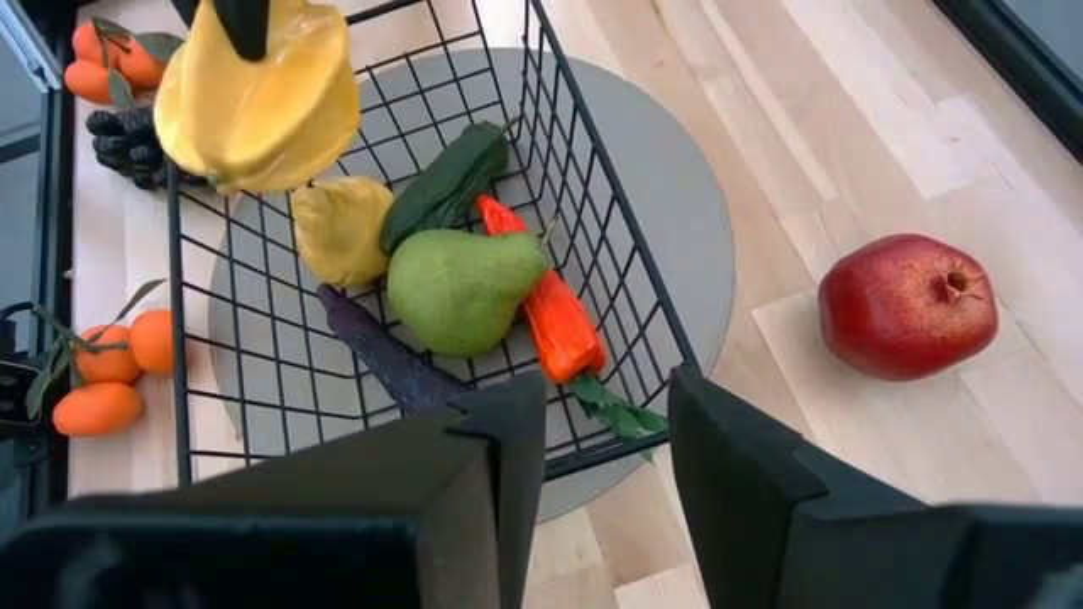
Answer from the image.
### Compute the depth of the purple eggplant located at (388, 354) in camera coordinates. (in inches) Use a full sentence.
The distance from the camera to the purple eggplant located at (388, 354) is 13.3 inches.

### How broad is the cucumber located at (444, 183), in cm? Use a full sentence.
Side to side, the width of the cucumber located at (444, 183) is about 4.2 centimetres.

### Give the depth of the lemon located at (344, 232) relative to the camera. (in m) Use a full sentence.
The lemon located at (344, 232) appears at a camera distance of 0.333 metres.

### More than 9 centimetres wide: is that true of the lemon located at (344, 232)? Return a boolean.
false

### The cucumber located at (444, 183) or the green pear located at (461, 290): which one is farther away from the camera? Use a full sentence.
Between the cucumber located at (444, 183) and the green pear located at (461, 290), the object deeper in the scene is the cucumber.

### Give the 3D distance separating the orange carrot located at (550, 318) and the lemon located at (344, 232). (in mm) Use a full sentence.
The orange carrot located at (550, 318) and the lemon located at (344, 232) are 138 millimetres apart.

